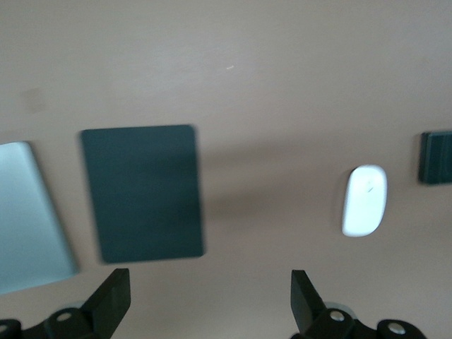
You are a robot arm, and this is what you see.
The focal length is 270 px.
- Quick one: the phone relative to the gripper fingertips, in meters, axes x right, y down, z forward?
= (0.332, -0.086, 0.255)
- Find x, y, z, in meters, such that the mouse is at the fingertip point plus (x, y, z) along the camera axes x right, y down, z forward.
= (0.223, -0.020, 0.256)
